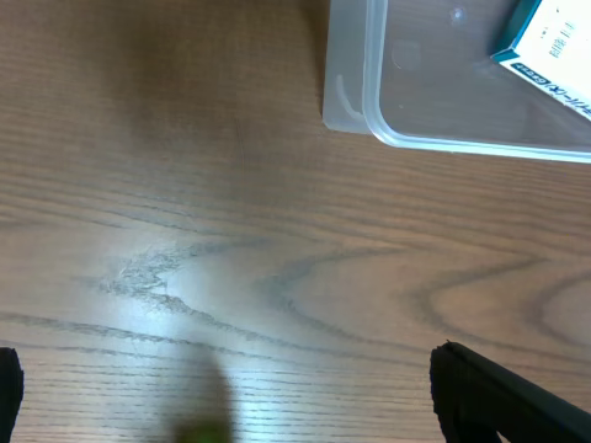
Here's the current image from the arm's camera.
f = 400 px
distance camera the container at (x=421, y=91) approx. 11 inches
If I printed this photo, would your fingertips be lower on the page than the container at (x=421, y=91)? yes
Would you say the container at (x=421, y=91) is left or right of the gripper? right
